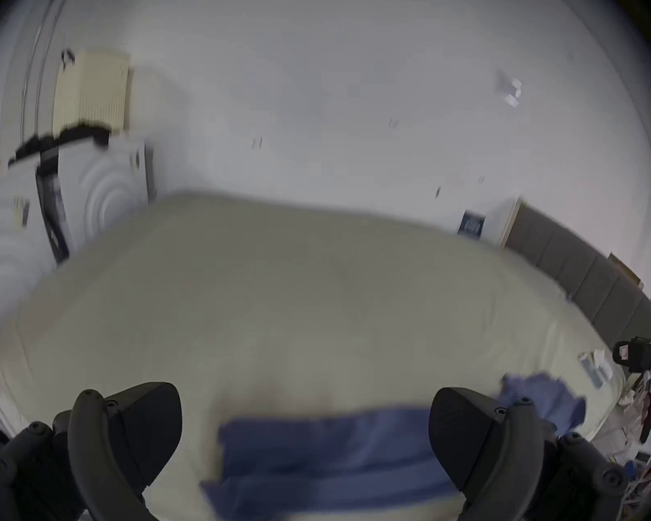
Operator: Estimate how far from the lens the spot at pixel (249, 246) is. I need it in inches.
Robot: roughly 28.2 in
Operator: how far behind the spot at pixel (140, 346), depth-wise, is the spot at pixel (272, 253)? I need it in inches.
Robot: roughly 15.3 in
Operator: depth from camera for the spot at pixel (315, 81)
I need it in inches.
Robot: roughly 35.2 in
